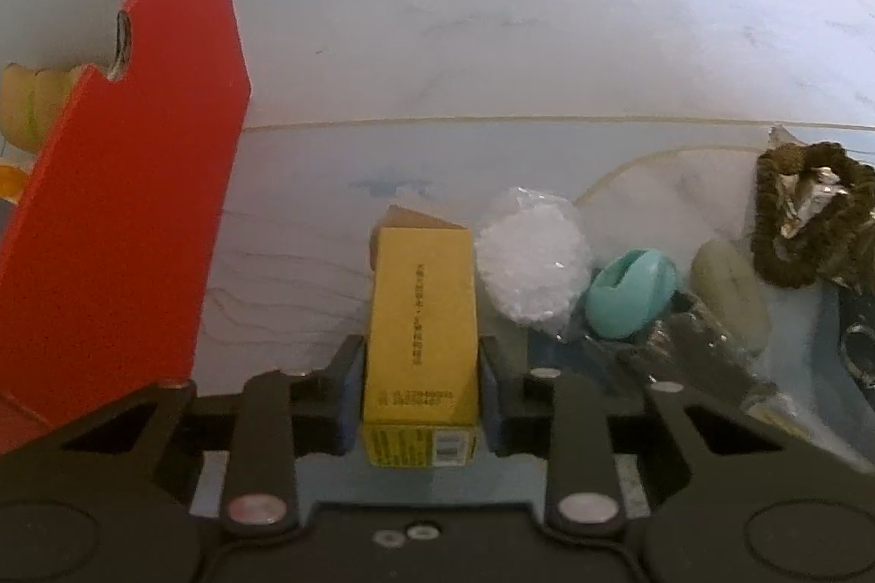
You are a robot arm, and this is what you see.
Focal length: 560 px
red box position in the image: (121, 185)
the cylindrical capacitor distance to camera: Not in view.
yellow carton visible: Yes.
